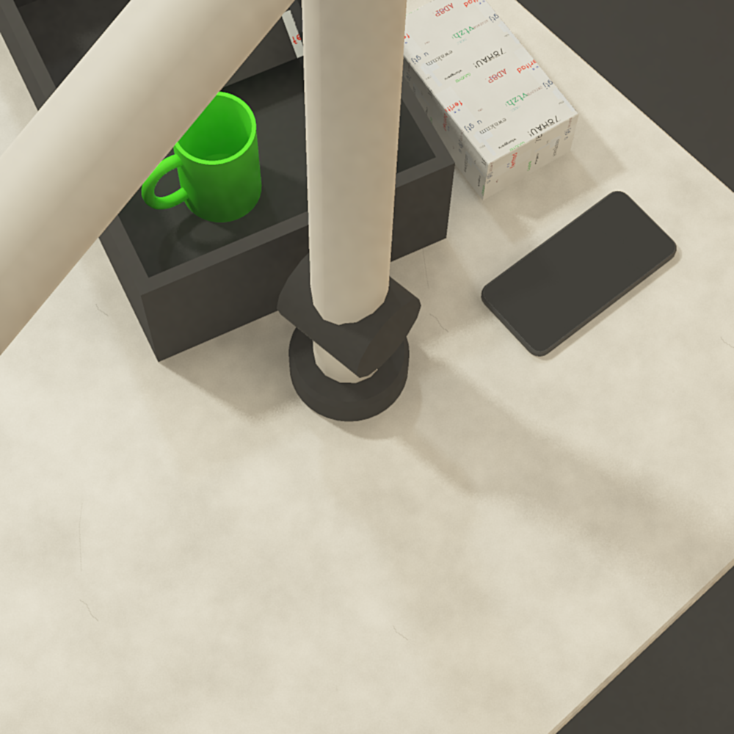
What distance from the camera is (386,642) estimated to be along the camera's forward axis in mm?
1209

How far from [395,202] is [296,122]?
7.15 inches

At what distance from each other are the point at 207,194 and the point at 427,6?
0.253 m

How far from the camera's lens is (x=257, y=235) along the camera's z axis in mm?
1211

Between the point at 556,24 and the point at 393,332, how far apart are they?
1498 millimetres

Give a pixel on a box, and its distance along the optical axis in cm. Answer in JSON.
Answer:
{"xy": [484, 93], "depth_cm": 133.7}

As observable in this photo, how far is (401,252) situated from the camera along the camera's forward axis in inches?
52.41

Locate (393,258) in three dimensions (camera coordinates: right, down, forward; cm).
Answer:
(2.2, -8.9, 133.6)

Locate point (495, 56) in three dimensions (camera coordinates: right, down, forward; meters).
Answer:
(0.107, -0.259, 1.352)

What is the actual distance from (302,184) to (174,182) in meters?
0.107

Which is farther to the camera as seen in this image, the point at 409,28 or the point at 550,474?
the point at 409,28

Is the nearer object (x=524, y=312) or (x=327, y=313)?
(x=327, y=313)

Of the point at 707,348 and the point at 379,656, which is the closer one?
the point at 379,656

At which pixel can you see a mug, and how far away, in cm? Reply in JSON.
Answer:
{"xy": [213, 180], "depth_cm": 128.6}

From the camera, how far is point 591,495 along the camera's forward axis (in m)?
1.258

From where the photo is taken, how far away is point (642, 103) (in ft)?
8.212

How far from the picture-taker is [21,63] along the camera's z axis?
1.340m

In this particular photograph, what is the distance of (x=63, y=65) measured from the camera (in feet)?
4.627

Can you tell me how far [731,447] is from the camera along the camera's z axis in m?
1.275
